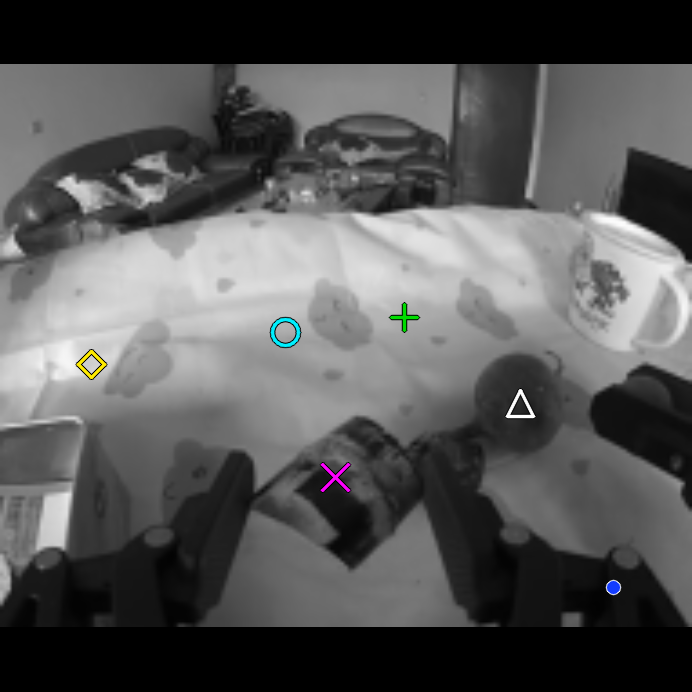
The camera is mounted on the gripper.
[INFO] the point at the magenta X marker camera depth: 102 millimeters
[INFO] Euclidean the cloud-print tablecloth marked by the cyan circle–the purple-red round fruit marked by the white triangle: 166 millimeters
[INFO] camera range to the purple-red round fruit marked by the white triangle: 169 millimeters
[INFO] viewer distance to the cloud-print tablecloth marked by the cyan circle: 274 millimeters
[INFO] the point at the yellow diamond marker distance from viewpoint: 235 millimeters
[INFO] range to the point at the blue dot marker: 54 millimeters
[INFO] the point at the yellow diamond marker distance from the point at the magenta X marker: 222 millimeters
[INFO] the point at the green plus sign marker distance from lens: 300 millimeters
